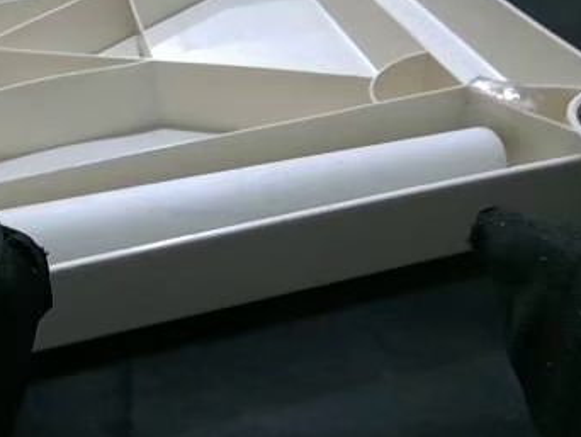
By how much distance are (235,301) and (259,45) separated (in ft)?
0.578

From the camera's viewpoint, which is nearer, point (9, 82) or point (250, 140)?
point (250, 140)

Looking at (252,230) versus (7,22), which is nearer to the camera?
(252,230)

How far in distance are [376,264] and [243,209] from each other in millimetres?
44

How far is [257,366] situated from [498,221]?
0.402ft

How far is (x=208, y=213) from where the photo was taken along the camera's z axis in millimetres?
207

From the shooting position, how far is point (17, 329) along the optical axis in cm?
8.8

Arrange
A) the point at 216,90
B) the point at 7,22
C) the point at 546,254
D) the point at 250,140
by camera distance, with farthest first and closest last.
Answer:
1. the point at 7,22
2. the point at 216,90
3. the point at 250,140
4. the point at 546,254

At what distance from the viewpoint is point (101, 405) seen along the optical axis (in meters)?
0.199

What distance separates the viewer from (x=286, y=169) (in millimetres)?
218

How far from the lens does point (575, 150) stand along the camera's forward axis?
0.224 m

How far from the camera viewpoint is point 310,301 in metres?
0.225

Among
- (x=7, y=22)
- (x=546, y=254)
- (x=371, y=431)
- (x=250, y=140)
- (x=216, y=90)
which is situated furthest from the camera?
(x=7, y=22)

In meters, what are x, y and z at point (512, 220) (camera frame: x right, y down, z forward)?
(0.030, 0.000, 0.099)

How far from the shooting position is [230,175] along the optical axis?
21.6cm

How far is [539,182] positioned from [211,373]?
0.368ft

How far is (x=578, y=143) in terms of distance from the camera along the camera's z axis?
0.732 ft

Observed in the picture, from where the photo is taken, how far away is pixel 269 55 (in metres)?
0.337

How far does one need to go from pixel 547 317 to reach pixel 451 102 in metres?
0.171

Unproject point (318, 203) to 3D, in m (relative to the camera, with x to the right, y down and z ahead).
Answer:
(0.008, -0.005, 0.210)

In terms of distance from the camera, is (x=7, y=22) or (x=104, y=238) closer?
(x=104, y=238)

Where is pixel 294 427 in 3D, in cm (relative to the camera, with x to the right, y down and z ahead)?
(0.1, 5.7, 19.2)

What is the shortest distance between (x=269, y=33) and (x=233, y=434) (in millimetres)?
225
